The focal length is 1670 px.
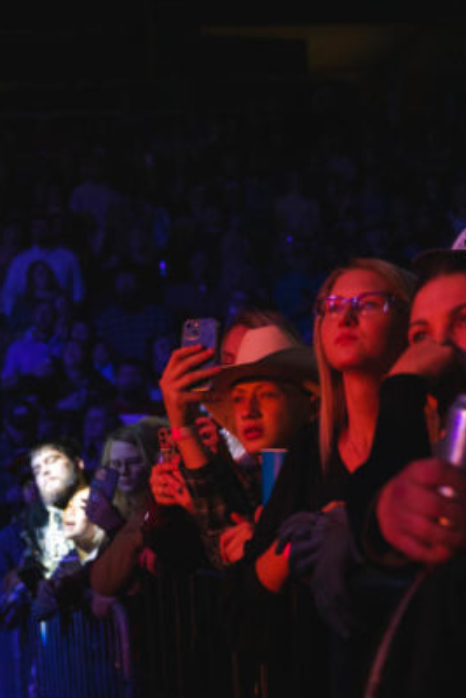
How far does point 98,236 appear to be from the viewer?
14.2m

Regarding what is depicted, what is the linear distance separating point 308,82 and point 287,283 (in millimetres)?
11667

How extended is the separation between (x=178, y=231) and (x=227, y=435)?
8300 millimetres

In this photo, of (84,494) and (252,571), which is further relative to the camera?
(84,494)

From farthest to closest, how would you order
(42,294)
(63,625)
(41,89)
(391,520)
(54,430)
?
(41,89) → (42,294) → (54,430) → (63,625) → (391,520)

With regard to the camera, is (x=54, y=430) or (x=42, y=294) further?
(x=42, y=294)

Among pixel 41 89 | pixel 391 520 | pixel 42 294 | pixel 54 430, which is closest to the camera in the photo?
pixel 391 520

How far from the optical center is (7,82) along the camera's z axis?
24.7 meters

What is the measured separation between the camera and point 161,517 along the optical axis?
481 centimetres

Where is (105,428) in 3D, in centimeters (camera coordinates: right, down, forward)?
(-74, 46, 972)

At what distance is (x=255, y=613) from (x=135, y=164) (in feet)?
42.5

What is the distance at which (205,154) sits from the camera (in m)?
16.6

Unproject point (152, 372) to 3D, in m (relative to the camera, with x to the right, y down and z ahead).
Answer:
(-0.54, 0.16, 11.31)

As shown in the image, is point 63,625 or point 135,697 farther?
point 63,625

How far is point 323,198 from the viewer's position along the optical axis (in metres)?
15.0

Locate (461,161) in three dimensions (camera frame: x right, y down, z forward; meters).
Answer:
(2.23, -1.83, 16.25)

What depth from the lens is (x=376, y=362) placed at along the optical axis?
11.5 feet

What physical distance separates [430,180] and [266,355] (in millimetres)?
11318

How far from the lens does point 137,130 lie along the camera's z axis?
17034 mm

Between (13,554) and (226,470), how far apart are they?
18.2ft

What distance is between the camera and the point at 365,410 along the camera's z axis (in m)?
3.56

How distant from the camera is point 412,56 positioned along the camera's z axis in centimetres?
2562

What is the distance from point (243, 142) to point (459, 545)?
1541 centimetres
